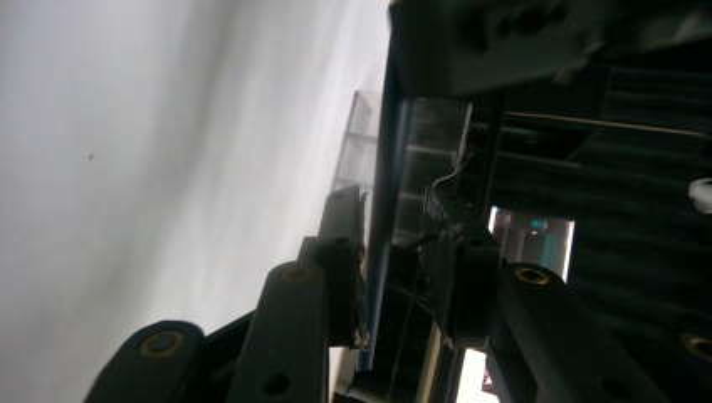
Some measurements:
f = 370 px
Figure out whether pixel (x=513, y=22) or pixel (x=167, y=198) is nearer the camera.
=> pixel (x=513, y=22)
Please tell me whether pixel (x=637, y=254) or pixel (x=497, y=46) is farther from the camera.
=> pixel (x=637, y=254)
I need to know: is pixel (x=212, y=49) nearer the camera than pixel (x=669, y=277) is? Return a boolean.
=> true
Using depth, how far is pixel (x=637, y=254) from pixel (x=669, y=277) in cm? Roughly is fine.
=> 21 cm
